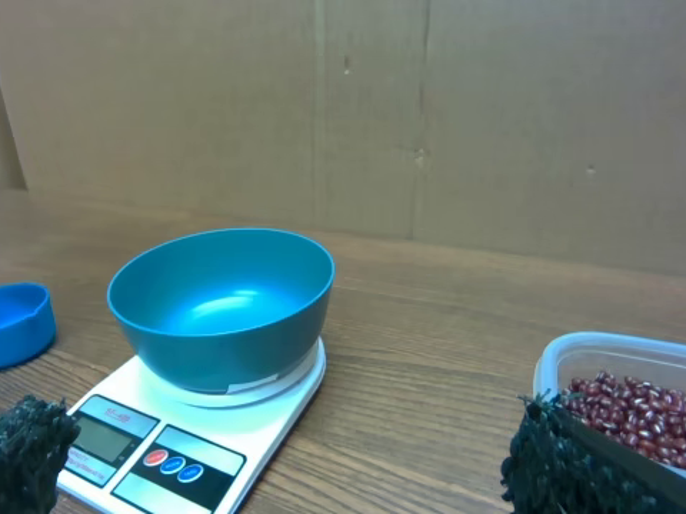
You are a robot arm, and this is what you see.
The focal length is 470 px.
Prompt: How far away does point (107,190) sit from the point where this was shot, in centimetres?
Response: Approximately 82.5 centimetres.

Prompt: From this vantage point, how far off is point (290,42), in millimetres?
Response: Approximately 601 millimetres.

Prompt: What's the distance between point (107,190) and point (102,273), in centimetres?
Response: Approximately 32.9 centimetres.

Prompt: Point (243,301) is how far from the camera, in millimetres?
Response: Approximately 410 millimetres.

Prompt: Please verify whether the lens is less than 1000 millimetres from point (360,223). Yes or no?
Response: Yes.

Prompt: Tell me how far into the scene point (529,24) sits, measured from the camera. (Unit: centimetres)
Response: Approximately 51.1 centimetres.

